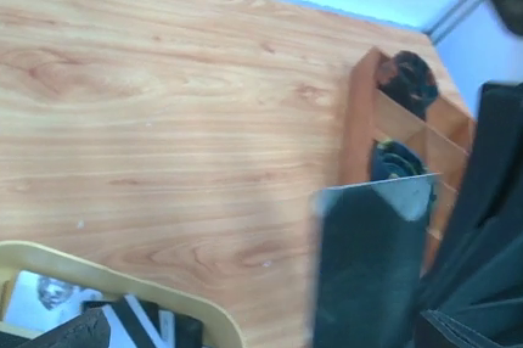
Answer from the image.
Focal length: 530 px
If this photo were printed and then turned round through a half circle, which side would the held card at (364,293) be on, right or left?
Left
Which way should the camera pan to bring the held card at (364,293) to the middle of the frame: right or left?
Right
